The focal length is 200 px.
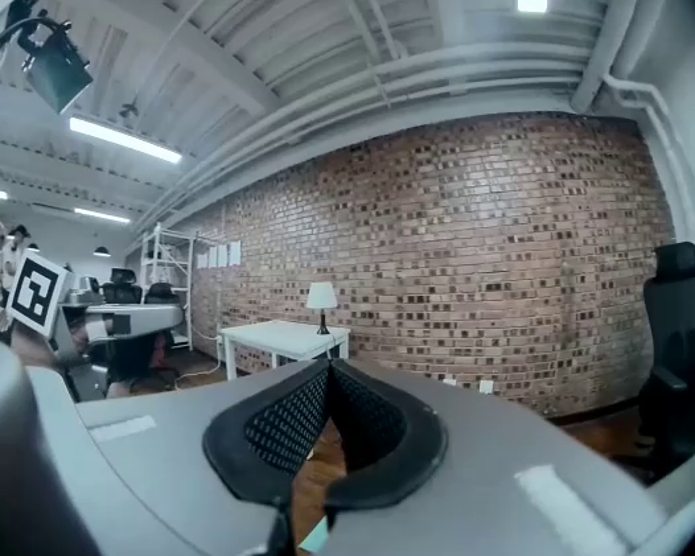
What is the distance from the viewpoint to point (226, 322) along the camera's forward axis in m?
2.253

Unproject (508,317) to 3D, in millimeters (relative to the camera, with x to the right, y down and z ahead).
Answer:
(1060, 275, 1137)

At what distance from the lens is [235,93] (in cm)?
115.2

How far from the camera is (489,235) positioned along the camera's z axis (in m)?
1.196

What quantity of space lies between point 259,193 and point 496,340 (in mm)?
2645

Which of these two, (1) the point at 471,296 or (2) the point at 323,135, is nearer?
(1) the point at 471,296

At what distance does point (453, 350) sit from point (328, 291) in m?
0.960

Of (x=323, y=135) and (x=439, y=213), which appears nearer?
(x=439, y=213)

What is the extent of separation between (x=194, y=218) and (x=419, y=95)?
143.77 inches

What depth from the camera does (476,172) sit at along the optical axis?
121.8 centimetres

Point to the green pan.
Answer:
[313,534]

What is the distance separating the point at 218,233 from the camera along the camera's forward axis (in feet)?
7.943

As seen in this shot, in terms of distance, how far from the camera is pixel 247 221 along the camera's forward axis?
2154 millimetres

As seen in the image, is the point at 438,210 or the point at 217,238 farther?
the point at 217,238

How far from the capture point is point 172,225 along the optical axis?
3262 mm

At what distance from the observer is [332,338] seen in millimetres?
1299

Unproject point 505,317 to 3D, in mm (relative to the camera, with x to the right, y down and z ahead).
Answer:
(1043, 275, 1145)

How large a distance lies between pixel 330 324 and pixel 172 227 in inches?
166.03
